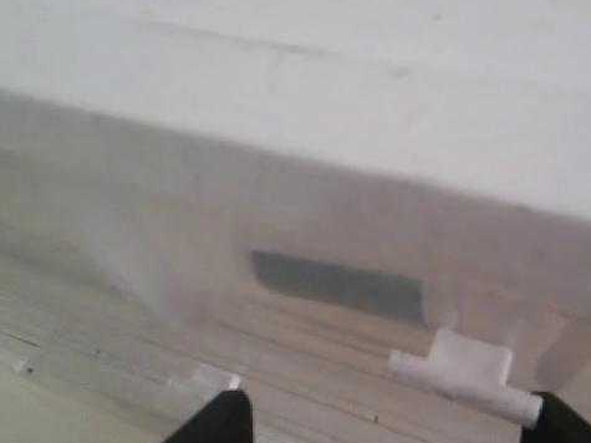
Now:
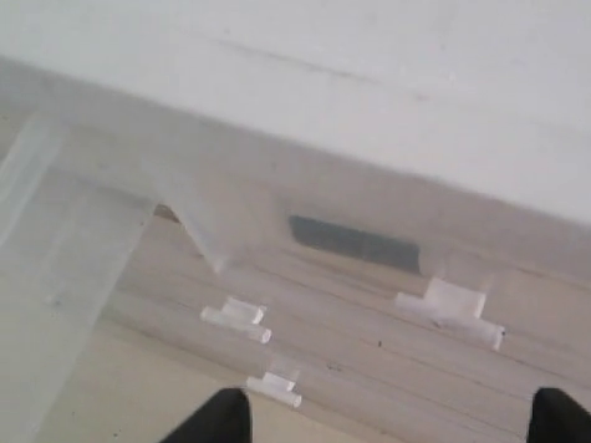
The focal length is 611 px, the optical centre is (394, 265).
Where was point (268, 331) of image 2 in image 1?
hidden
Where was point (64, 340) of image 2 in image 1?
[30, 415]
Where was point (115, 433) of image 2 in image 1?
out of view
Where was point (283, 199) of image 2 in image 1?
[235, 231]
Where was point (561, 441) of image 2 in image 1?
on the gripper
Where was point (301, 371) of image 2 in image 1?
out of view
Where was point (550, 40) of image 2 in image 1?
out of view
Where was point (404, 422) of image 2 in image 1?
out of view
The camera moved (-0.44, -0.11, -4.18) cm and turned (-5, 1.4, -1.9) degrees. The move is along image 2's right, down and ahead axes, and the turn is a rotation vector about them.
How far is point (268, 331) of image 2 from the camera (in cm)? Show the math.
Same point in image 1: hidden, so can't triangulate
Depth by eye: about 25.3 cm
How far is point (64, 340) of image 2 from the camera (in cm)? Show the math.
Same point in image 1: (30, 415)
Lens distortion: small
Corrected for the turn = (30, 415) rotated by (5, -1.4, 1.9) degrees = (12, 349)
Shift in x = 12 - 64 = -52 px
Pixels from centre = 12 - 394 = -382 px
Depth = (focal length * move right - pixels from centre * move ahead) / shift = (611 * (-0.44) - (-382) * (-4.18)) / (-52) = (-268.84 - 1596.76) / (-52) = -1865.6 / (-52) = 35.9 cm
